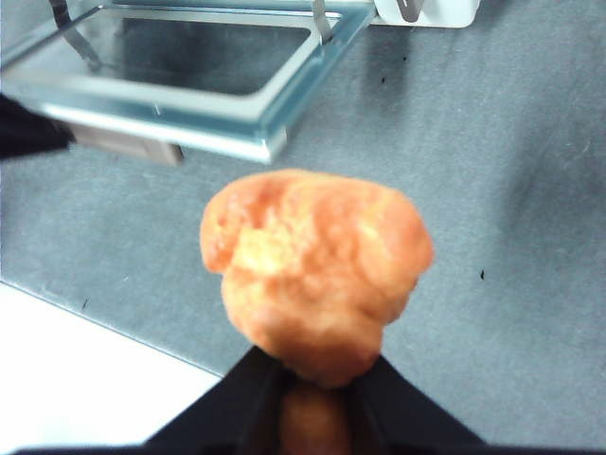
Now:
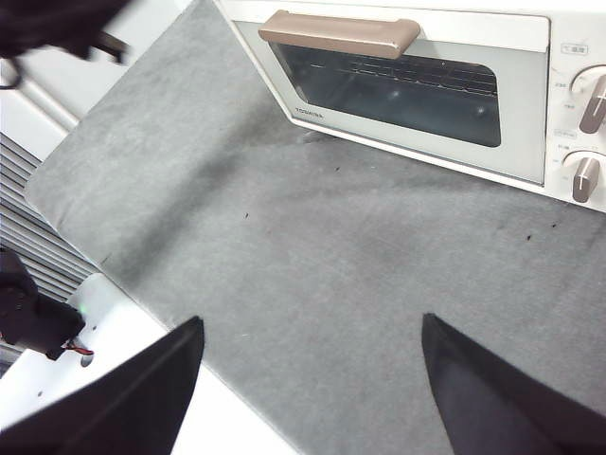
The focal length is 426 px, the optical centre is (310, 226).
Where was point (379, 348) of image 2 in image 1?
hidden
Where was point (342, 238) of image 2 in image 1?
hidden
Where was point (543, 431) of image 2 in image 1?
on the gripper
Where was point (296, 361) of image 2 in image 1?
[186, 288]
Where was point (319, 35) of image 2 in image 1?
out of view
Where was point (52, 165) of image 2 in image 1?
out of view
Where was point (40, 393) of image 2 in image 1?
out of view
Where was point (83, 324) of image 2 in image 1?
out of view
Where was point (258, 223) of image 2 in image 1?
[100, 151]
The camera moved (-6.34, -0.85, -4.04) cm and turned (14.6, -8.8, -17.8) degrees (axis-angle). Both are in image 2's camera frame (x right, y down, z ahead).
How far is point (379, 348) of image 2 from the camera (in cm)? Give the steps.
Match in image 1: hidden, so can't triangulate
Estimated depth ≈ 37.5 cm
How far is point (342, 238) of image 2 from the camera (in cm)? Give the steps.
Match in image 1: hidden, so can't triangulate
Estimated depth ≈ 44.6 cm
